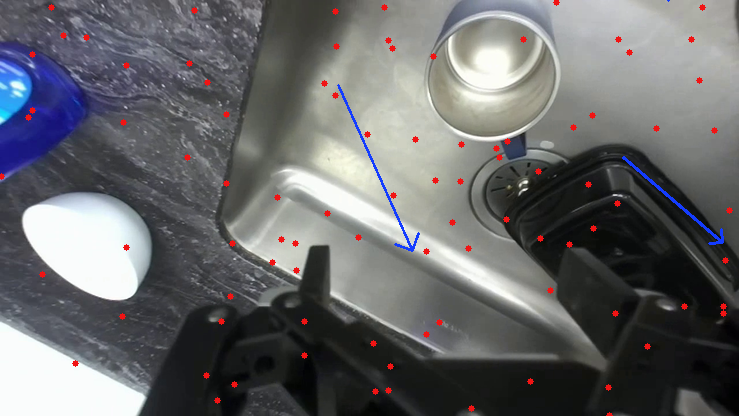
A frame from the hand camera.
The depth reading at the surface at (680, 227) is 38.8 cm.
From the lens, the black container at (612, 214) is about 38.4 cm away.
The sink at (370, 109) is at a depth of 43.7 cm.
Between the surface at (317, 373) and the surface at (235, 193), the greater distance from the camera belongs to the surface at (235, 193).
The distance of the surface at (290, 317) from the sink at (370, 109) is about 35.4 cm.
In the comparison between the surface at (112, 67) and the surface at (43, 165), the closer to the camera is the surface at (112, 67).
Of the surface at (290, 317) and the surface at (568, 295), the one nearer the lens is the surface at (290, 317).
